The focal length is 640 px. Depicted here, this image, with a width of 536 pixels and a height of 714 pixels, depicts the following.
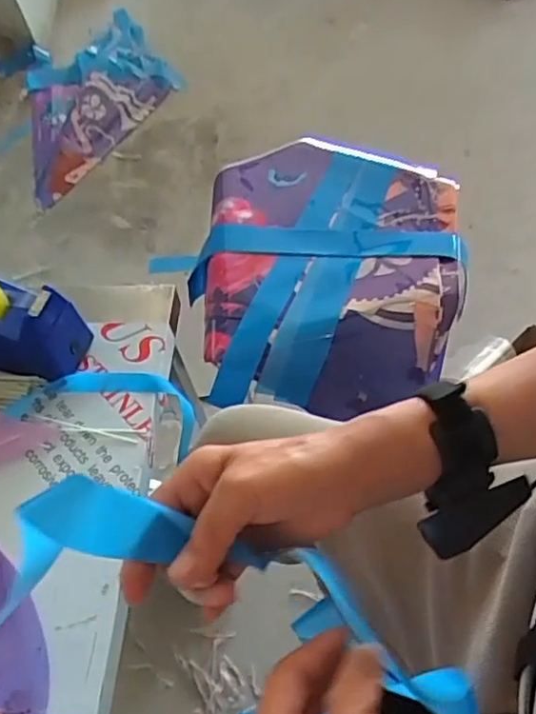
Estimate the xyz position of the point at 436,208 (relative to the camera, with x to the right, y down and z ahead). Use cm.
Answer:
(21.1, -18.4, 82.5)

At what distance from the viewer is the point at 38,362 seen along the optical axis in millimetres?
690

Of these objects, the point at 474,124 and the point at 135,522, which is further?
the point at 474,124

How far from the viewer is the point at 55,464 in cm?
65.2

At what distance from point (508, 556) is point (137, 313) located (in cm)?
50.2

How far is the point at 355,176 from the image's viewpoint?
0.872m

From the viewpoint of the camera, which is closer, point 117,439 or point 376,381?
point 117,439

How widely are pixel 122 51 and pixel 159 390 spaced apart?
156.4 centimetres

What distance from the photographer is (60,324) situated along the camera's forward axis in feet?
2.203

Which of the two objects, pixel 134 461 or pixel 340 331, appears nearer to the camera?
pixel 134 461

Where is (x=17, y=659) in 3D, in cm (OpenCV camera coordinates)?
(-21.7, 26.2, 53.8)

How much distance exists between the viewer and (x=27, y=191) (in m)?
1.720

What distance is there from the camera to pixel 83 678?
530 mm

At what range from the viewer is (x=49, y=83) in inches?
73.74

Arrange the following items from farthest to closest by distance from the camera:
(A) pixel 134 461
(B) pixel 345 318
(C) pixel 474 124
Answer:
1. (C) pixel 474 124
2. (B) pixel 345 318
3. (A) pixel 134 461

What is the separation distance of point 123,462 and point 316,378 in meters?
0.252

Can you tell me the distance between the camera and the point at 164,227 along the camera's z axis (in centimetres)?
154.9

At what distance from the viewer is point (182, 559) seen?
0.336m

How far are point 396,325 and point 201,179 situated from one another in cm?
101.1

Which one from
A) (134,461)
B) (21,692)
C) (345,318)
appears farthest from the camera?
(345,318)

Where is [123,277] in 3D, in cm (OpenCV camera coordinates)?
(-33.6, -18.0, 153.8)

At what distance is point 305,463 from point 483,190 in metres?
1.409

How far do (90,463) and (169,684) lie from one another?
487 millimetres
